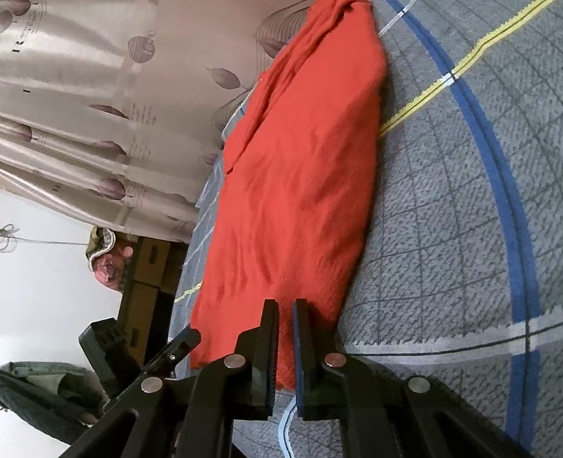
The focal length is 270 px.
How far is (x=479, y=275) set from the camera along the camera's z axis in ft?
0.215

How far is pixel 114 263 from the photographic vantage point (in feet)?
3.951

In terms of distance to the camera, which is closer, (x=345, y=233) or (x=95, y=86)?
(x=345, y=233)

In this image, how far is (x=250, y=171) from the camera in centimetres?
32.3

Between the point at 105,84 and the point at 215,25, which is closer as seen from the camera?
the point at 215,25

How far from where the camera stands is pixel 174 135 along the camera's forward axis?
723mm

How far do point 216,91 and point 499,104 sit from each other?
651 mm

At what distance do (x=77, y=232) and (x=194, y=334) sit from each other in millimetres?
1772

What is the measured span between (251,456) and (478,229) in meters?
0.170

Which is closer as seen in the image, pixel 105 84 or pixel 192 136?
pixel 105 84

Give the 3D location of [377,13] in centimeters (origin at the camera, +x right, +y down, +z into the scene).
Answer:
(8.1, -18.8, 16.8)

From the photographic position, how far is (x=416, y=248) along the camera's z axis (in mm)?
93

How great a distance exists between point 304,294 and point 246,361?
2.11 inches

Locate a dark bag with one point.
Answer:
(35, 393)

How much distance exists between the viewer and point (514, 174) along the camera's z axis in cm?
5.9

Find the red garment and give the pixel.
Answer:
(307, 151)

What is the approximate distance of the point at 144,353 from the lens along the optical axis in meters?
1.091

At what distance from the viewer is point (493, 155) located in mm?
69

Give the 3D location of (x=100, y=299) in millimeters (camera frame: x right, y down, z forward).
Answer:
(-1156, 432, 1399)
